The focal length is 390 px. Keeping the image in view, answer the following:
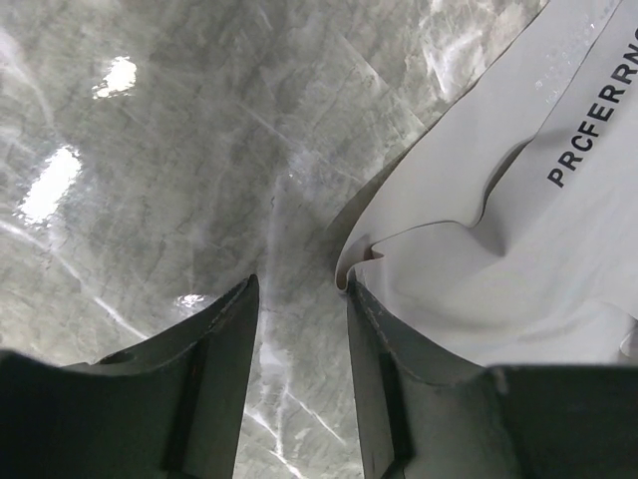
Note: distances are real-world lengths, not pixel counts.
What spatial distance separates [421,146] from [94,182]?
0.115 m

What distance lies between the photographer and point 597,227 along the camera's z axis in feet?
0.648

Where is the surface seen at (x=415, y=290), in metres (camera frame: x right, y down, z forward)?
(0.045, 0.022, 0.179)

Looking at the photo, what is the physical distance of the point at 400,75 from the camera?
0.447 ft

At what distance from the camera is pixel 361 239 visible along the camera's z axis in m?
0.160

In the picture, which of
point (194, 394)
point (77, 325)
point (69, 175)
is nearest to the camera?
point (194, 394)

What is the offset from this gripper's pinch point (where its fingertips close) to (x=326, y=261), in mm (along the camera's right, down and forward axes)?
(9, -10, 11)

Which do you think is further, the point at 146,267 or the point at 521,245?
the point at 521,245

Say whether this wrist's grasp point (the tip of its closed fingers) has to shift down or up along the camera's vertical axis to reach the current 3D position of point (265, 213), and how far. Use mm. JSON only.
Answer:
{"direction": "up", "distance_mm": 28}

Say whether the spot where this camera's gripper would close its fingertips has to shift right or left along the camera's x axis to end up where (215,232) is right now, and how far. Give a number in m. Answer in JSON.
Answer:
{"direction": "left", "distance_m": 0.031}

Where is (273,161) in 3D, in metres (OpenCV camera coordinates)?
(-0.015, -0.028, 0.136)

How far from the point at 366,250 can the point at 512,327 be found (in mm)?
106

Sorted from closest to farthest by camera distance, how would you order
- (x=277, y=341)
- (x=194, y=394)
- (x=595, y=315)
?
1. (x=194, y=394)
2. (x=277, y=341)
3. (x=595, y=315)

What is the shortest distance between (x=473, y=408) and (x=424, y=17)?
0.132 metres

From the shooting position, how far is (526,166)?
6.36 inches

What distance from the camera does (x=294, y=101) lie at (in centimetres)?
12.9

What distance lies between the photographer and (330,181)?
0.145 metres

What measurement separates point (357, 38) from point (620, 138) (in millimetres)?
133

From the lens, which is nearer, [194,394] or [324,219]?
[194,394]

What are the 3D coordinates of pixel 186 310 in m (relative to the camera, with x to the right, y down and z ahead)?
(-0.050, 0.026, 0.150)

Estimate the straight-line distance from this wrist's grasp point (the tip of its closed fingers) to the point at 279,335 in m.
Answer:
0.032

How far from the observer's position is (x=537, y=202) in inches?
6.34

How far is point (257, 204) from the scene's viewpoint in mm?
141

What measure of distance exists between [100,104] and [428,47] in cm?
10.8

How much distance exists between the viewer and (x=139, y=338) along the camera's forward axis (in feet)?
0.489

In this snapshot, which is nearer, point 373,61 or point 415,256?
point 373,61

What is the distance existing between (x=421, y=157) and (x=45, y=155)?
12.7cm
